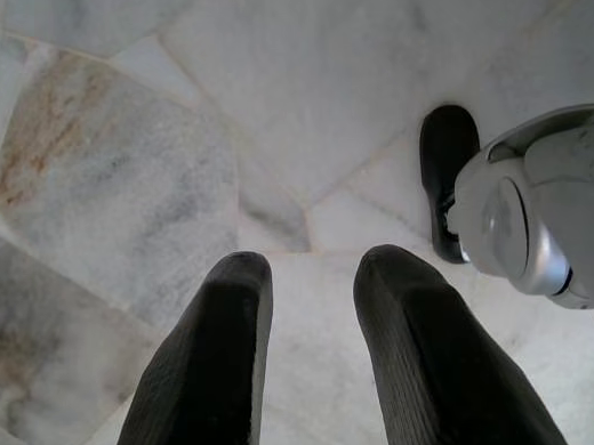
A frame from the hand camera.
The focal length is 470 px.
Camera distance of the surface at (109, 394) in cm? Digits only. 76
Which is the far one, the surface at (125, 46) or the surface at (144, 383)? surface at (125, 46)
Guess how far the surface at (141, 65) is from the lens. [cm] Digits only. 66
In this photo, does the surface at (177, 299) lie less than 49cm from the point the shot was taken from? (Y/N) N
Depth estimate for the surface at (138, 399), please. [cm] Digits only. 6
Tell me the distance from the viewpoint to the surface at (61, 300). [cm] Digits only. 75
